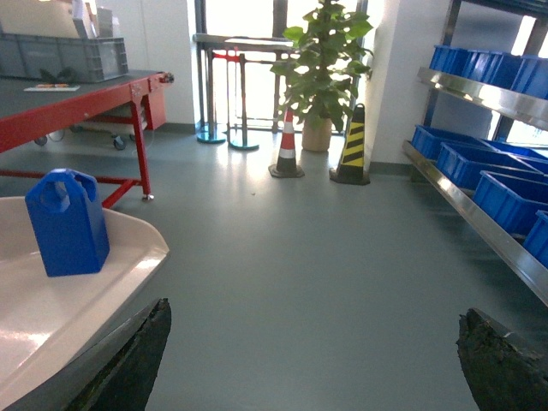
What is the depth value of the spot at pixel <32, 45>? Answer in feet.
Around 5.9 feet.
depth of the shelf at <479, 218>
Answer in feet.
Roughly 5.6 feet from the viewpoint.
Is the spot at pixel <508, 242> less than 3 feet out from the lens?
no
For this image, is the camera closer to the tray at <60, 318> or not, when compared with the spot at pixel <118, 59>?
yes
